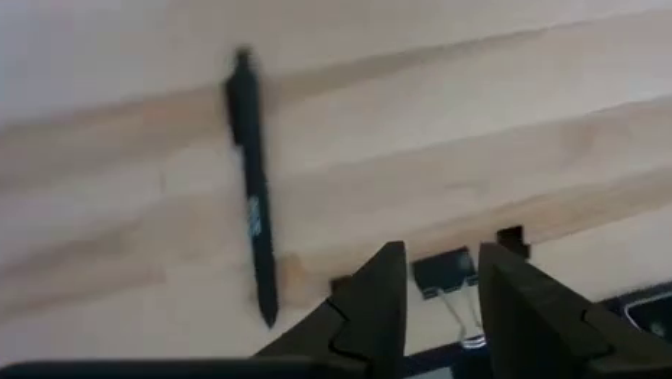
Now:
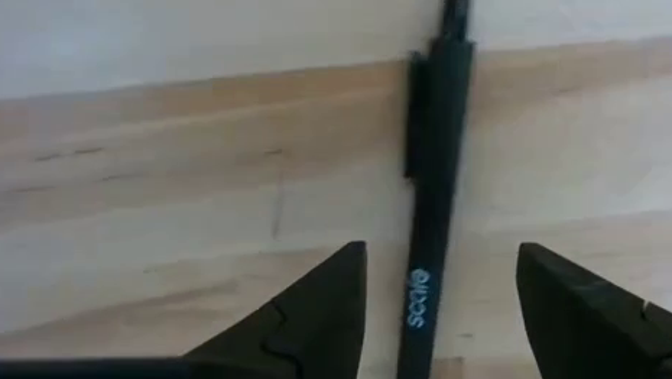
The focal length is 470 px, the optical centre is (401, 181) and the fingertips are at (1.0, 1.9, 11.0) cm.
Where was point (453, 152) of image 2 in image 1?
[258, 130]
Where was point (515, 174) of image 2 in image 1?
[301, 138]
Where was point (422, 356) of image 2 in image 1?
[266, 255]
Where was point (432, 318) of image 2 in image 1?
[267, 230]
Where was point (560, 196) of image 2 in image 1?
[333, 148]
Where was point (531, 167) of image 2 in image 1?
[310, 133]
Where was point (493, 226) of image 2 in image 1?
[296, 170]
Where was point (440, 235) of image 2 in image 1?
[259, 177]
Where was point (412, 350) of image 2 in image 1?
[258, 252]
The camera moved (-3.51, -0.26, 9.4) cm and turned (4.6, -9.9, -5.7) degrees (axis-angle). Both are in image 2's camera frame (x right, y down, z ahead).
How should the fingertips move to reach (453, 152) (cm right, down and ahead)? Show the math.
Match in image 1: (258, 130)
Lens distortion: small
Corrected for the turn = (258, 130) rotated by (-4.6, 9.9, 5.7) degrees = (347, 160)
Disparity in x = 347 - 453 = -106 px
Pixels from centre = 347 - 401 = -54 px
Depth = (focal length × move right - pixels from centre × move ahead) / disparity = (470 × (-3.51) - (-54) × 9.4) / (-106) = (-1649.7 - (-507.6)) / (-106) = -1142.1 / (-106) = 10.8 cm
Right of the camera = (x - centre x) × depth / focal length = (453 - 401) × 10.8 / 470 = 1.2 cm
Down from the camera = (y - centre y) × depth / focal length = (152 - 181) × 10.8 / 470 = -0.7 cm
From the fingertips = (right, down, depth) - fingertips = (1.2, -0.7, 10.8) - (1.0, 1.9, 11.0) = (0.2, -2.6, -0.2) cm
If I closed now, would that point be between the fingertips? no
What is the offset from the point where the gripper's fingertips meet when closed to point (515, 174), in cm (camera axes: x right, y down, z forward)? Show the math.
Match in image 1: (301, 138)
Lens distortion: small
Corrected for the turn = (301, 138) rotated by (-4.6, 9.9, 5.7) degrees = (387, 171)
Disparity in x = 387 - 515 = -128 px
Pixels from centre = 387 - 401 = -14 px
Depth = (focal length × move right - pixels from centre × move ahead) / disparity = (470 × (-3.51) - (-14) × 9.4) / (-128) = (-1649.7 - (-131.6)) / (-128) = -1518.1 / (-128) = 11.9 cm
Right of the camera = (x - centre x) × depth / focal length = (515 - 401) × 11.9 / 470 = 2.9 cm
Down from the camera = (y - centre y) × depth / focal length = (174 - 181) × 11.9 / 470 = -0.2 cm
From the fingertips = (right, down, depth) - fingertips = (2.9, -0.2, 11.9) - (1.0, 1.9, 11.0) = (1.9, -2.1, 0.9) cm
If I closed now, would that point be between the fingertips? no
